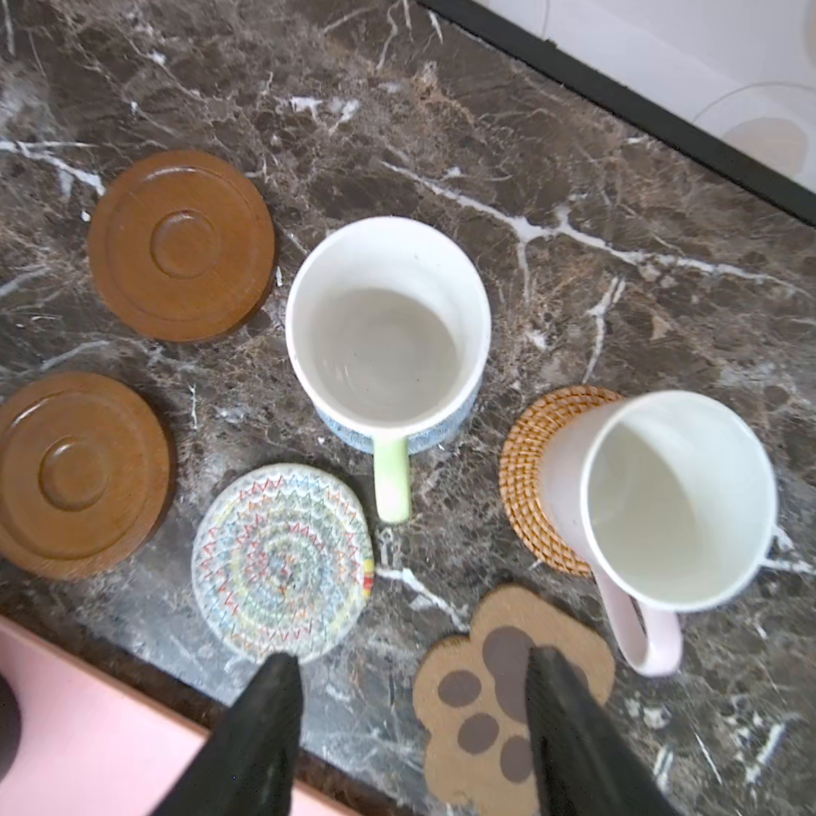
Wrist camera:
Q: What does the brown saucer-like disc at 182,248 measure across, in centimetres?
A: 10.9cm
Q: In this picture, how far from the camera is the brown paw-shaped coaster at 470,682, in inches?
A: 11.3in
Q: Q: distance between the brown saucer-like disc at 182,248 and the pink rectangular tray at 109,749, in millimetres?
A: 272mm
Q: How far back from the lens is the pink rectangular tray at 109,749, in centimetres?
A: 27.7cm
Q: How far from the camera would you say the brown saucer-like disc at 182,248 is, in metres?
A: 0.299m
